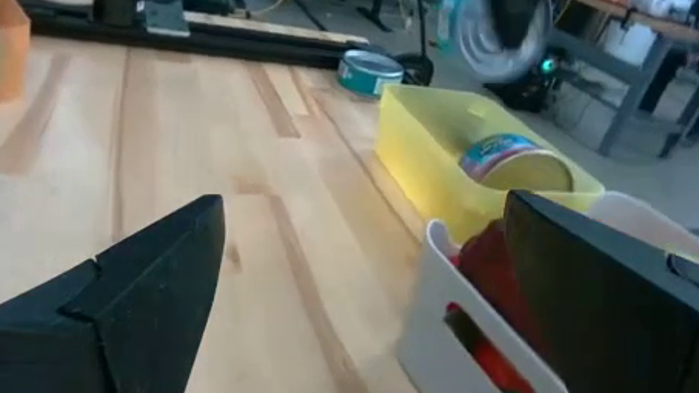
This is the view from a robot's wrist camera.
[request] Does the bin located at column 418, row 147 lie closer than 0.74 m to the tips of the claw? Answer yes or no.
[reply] Yes
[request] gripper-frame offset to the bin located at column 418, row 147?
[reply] Right 0.064 m / down 0.101 m / forward 0.294 m
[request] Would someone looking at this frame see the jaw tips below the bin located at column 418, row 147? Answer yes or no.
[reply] Yes
